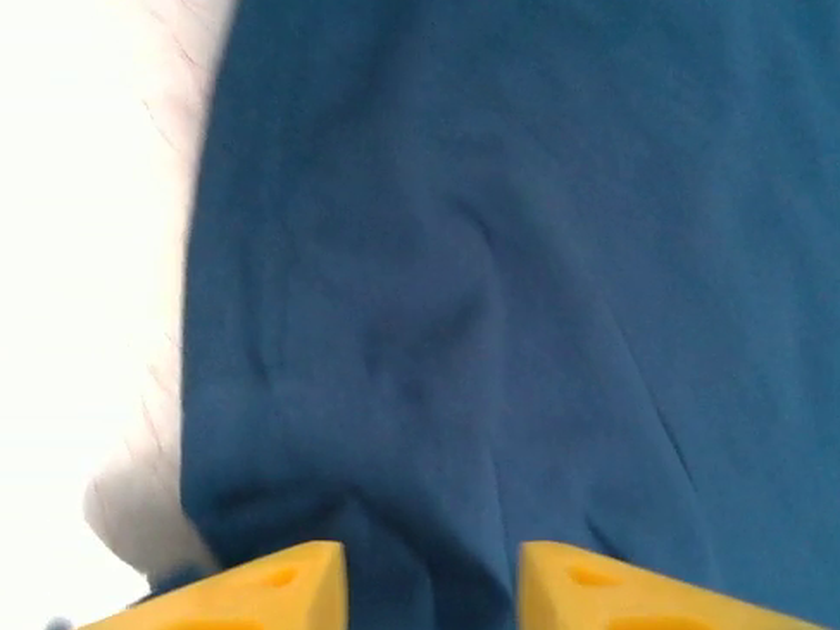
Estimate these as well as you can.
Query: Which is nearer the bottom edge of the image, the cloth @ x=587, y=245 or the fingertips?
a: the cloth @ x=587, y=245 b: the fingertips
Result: b: the fingertips
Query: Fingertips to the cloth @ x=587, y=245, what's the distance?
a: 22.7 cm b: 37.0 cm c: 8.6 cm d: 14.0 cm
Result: d: 14.0 cm
